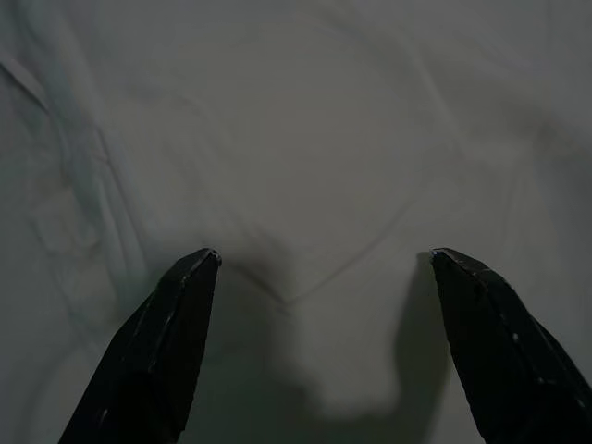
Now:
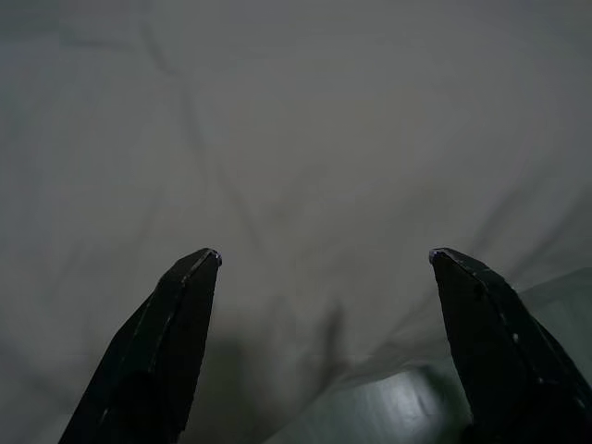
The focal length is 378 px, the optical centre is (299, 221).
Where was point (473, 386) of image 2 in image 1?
on the gripper
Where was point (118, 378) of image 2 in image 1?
on the gripper
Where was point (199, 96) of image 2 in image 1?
out of view
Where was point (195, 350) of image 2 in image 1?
on the gripper
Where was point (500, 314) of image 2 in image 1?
on the gripper
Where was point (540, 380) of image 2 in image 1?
on the gripper
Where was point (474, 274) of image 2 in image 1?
on the gripper
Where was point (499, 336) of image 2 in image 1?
on the gripper
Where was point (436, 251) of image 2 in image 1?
on the gripper
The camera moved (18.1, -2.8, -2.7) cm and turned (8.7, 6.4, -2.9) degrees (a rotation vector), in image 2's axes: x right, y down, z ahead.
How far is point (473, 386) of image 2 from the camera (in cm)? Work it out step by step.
Same point in image 1: it moves with the camera, so can't triangulate
Depth ~ 8.5 cm
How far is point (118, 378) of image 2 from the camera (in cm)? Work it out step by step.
Same point in image 1: it moves with the camera, so can't triangulate
Depth ~ 6.4 cm
